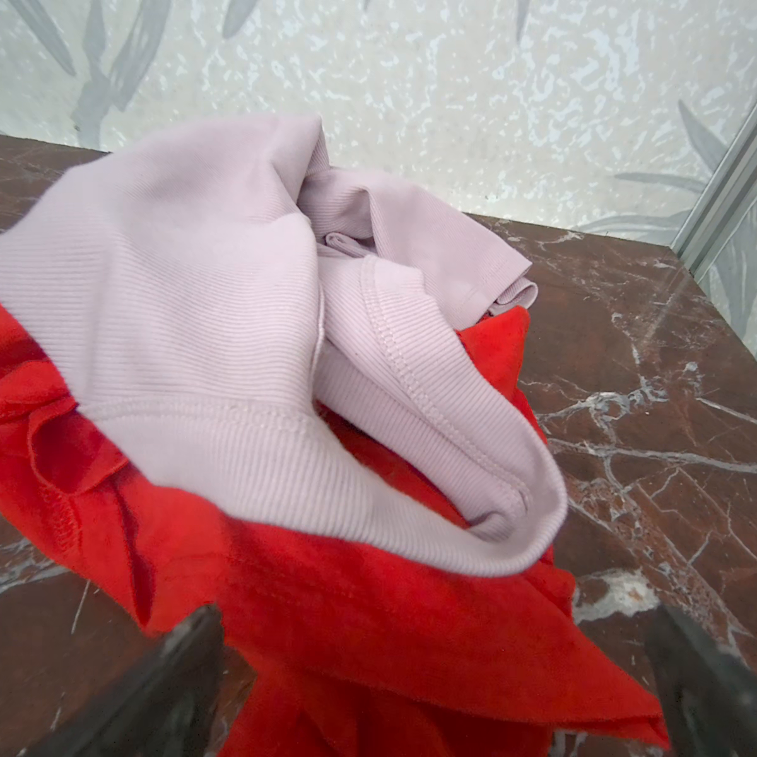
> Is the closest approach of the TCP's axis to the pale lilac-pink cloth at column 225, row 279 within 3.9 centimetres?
Nope.
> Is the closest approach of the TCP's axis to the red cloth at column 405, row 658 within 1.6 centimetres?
Nope.
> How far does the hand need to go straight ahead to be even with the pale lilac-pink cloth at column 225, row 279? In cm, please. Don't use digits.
Eight centimetres.
